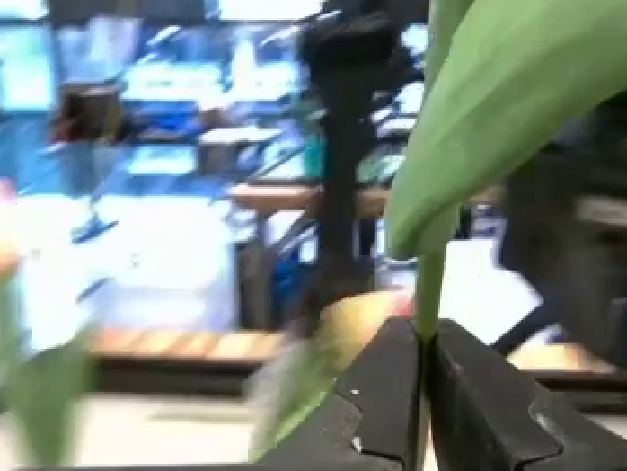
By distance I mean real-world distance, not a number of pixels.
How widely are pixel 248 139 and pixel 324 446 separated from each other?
426.0cm

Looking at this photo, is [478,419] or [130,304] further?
[130,304]

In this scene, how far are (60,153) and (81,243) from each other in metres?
0.65

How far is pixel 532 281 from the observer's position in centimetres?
21.6

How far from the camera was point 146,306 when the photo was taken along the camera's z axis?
321.4 centimetres

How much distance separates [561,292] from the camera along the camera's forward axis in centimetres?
19.6

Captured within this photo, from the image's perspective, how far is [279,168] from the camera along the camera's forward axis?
237.3 centimetres

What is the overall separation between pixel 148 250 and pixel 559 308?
4.10 meters

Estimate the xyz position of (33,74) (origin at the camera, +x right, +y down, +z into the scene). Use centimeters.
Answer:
(-199.9, -115.2, 438.6)

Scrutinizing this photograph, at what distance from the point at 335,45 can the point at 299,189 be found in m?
1.47

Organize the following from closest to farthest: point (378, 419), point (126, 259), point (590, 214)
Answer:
point (378, 419) < point (590, 214) < point (126, 259)

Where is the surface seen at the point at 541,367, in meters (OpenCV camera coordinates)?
(0.283, 0.164, 0.694)

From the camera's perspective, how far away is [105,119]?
406.2 cm

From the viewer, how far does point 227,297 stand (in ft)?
10.87

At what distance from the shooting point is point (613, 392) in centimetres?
63.1

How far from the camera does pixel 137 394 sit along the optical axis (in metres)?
0.70

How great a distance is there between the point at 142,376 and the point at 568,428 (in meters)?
0.72

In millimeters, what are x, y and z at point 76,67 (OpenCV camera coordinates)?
(-1661, -1184, 4289)

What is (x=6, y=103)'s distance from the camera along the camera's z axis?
442.0 centimetres

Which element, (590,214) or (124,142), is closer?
(590,214)

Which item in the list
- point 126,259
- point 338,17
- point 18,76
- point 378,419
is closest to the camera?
point 378,419

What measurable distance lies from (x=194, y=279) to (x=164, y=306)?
425mm

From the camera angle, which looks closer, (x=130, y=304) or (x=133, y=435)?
(x=133, y=435)
